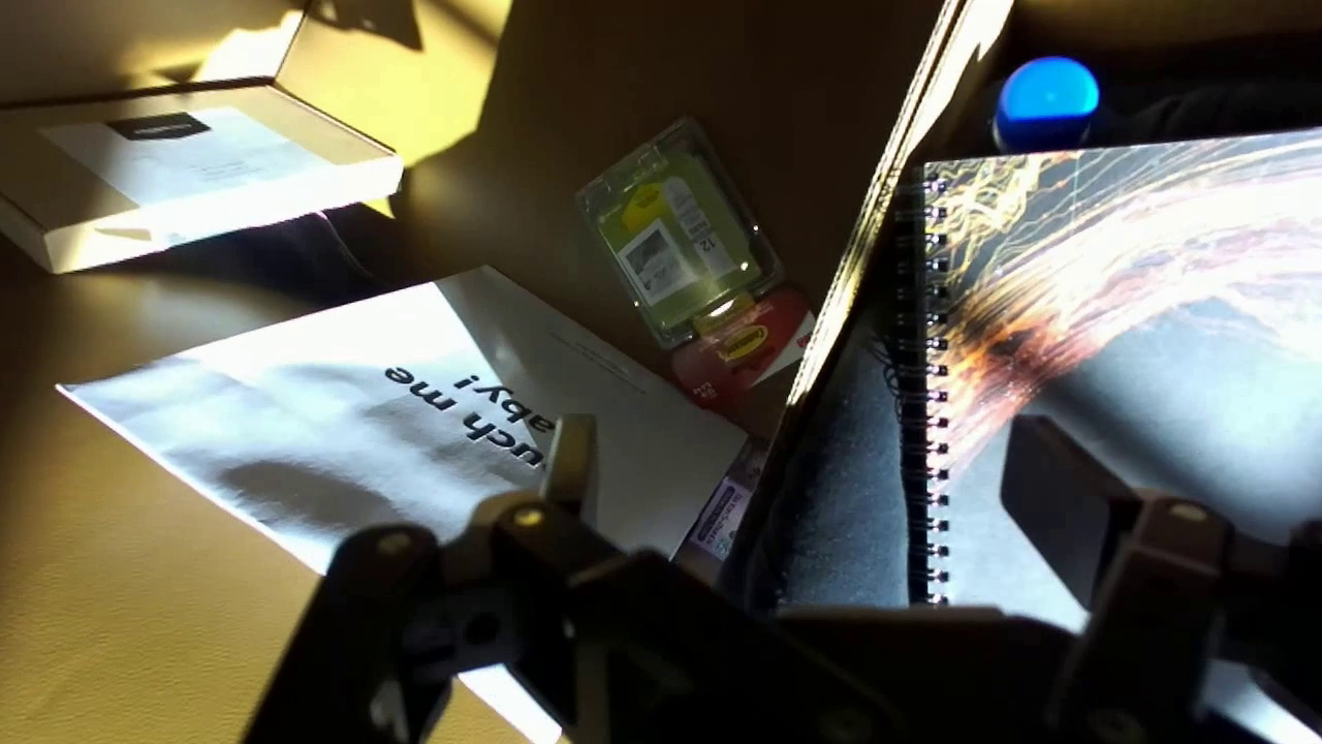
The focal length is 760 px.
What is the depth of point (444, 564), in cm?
11.1
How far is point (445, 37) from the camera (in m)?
0.590
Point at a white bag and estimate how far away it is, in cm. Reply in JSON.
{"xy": [340, 402], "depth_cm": 36.0}
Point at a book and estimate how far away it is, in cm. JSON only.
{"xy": [1126, 341], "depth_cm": 24.1}
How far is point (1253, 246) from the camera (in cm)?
22.9
